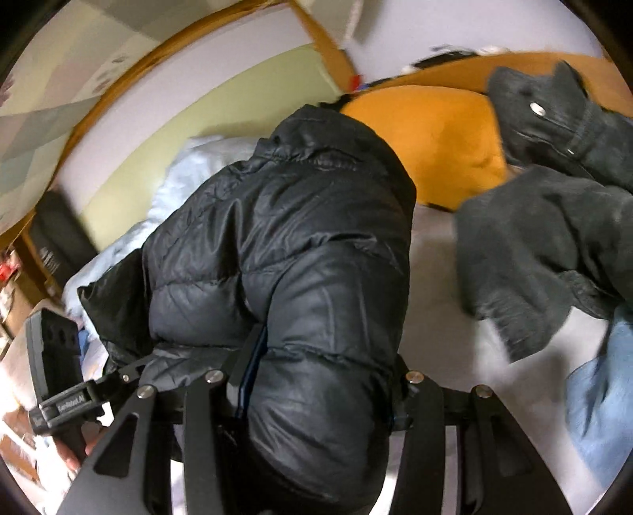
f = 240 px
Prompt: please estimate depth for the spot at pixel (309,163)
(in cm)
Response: ~11.6 cm

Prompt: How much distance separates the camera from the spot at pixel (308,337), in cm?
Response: ~7.7 cm

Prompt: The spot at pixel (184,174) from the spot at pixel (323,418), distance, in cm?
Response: ~71.3 cm

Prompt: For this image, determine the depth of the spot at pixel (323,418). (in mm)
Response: ~61 mm

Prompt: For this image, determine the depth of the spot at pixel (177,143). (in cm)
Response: ~81.9 cm

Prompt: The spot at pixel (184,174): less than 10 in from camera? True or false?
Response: false

